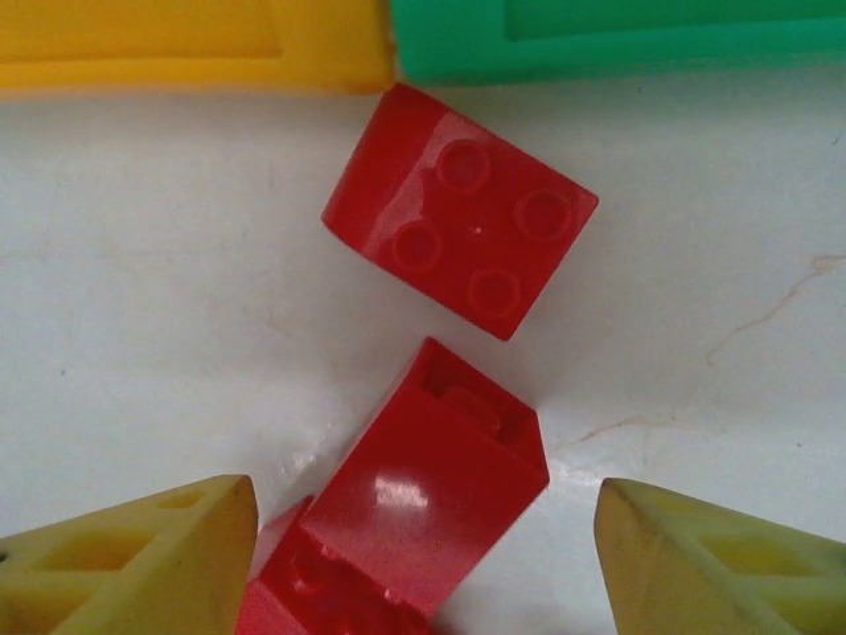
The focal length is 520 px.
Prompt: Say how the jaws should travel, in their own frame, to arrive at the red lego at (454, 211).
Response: Move the gripper 0.4 cm right, 4.7 cm up and 2.4 cm forward.

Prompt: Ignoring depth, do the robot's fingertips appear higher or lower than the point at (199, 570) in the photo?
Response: The robot's fingertips are higher in the photo.

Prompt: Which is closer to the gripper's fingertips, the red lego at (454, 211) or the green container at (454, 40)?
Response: The red lego is nearer.

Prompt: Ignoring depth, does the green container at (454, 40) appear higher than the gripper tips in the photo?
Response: Yes.

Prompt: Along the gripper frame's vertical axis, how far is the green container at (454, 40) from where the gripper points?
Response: The gripper should go 7.4 cm up.

